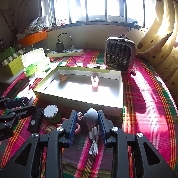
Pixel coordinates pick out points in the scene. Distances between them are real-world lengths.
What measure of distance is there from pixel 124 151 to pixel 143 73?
0.372m

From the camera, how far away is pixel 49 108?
169mm

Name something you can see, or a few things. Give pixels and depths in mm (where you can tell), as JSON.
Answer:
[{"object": "box", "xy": [76, 100], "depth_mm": 177}, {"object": "pink clip", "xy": [94, 82], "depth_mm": 249}, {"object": "white cable", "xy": [94, 145]}, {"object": "walnut", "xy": [62, 77], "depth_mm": 270}, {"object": "black remote", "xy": [35, 120], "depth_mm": 155}, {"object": "grey mushroom-shaped knob", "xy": [91, 118], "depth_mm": 103}]

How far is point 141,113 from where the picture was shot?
18.0cm

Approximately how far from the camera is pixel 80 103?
7.09 inches

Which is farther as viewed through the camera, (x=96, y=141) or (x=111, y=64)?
(x=111, y=64)

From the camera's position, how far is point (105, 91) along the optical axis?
240 mm

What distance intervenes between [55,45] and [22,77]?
1.448ft

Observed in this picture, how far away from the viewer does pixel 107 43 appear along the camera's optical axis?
27.2cm

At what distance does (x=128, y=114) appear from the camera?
0.182 m

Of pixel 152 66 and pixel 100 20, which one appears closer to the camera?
pixel 152 66

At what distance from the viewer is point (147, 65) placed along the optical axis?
39.2 cm

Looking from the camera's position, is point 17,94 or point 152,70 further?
point 152,70

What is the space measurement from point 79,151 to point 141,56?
0.587 meters

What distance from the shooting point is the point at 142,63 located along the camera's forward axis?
409mm

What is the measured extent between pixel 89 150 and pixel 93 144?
0.053 ft

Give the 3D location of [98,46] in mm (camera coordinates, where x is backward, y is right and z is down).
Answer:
(-578, 76, -319)

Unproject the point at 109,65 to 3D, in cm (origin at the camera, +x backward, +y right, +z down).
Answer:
(-31.4, 8.0, -9.1)
